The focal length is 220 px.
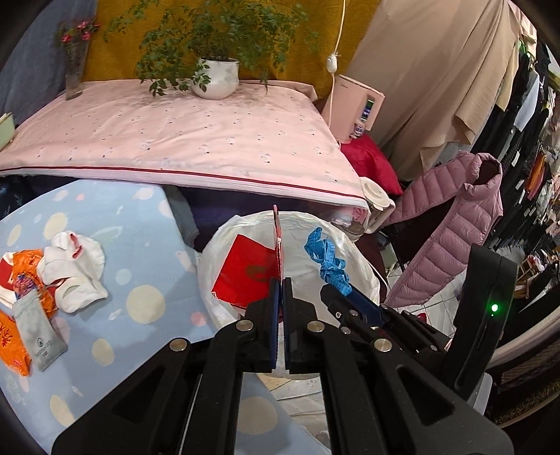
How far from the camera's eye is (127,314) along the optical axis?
19.7 centimetres

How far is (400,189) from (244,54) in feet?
2.538

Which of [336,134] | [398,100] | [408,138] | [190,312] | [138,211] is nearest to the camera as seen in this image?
[190,312]

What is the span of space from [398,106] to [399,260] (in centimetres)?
72.8

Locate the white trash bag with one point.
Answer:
[223,245]

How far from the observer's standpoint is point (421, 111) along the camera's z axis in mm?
743

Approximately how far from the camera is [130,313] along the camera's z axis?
0.200 metres

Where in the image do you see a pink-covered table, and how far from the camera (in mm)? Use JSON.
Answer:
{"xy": [196, 140], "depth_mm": 404}

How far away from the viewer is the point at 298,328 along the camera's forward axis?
0.082 meters

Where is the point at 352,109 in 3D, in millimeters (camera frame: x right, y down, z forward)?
(253, -417, 650)

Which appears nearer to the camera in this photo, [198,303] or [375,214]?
[198,303]

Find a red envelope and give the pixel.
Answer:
[278, 234]

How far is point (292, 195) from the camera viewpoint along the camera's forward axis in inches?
15.61

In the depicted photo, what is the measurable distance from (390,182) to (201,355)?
89.1cm

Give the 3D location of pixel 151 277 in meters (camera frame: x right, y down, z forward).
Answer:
(-0.169, 0.065, 0.239)

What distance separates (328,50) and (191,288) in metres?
0.901

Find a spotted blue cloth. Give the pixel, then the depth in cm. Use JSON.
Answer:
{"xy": [140, 252], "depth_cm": 25.6}

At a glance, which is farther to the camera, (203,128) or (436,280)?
(436,280)

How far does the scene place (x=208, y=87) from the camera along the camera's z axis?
0.544 metres

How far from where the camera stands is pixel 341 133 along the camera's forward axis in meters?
0.721

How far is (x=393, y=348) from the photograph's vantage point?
0.060 metres
